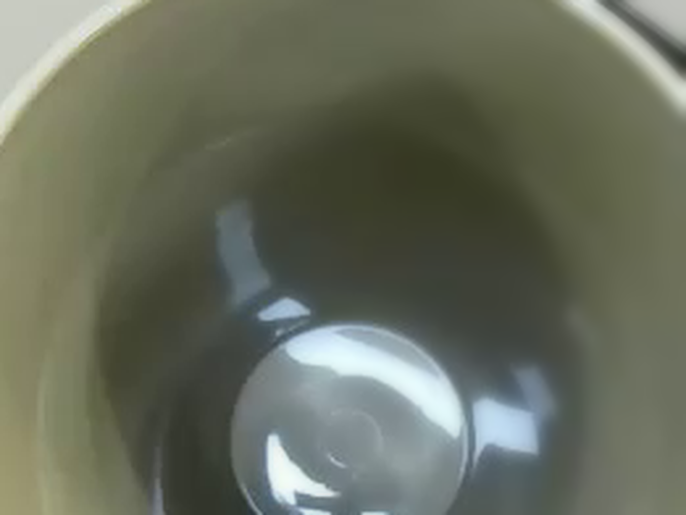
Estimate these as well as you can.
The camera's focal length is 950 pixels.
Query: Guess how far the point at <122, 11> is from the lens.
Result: about 0.098 metres
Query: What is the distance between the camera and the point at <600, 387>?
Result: about 0.133 metres
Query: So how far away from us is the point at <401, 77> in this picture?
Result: about 0.122 metres
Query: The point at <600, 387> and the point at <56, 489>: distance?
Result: about 0.076 metres
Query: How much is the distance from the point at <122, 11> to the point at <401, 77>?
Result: about 0.039 metres
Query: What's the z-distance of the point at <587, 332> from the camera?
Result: about 0.132 metres
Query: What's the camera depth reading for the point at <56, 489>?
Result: about 0.114 metres
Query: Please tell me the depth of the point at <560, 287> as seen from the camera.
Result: about 0.132 metres
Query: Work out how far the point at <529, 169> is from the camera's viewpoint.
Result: about 0.128 metres
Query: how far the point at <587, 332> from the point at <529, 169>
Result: about 0.025 metres
